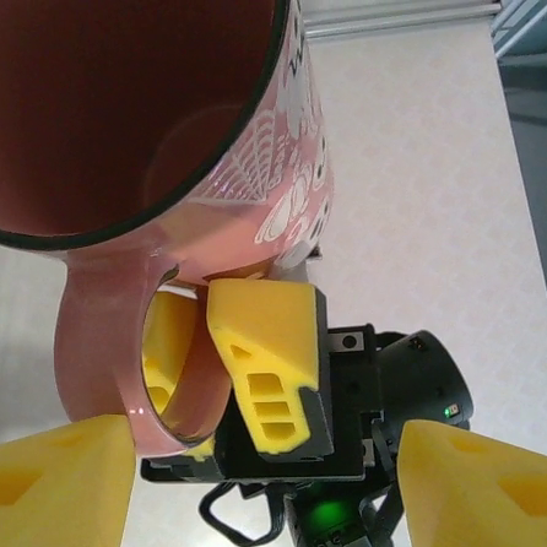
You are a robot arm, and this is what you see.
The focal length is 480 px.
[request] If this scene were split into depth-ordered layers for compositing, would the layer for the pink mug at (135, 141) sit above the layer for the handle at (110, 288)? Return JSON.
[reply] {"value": "no"}
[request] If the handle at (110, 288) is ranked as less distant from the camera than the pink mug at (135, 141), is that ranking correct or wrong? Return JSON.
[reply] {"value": "correct"}
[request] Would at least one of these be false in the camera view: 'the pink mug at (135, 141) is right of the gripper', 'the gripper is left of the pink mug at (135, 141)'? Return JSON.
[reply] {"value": "yes"}
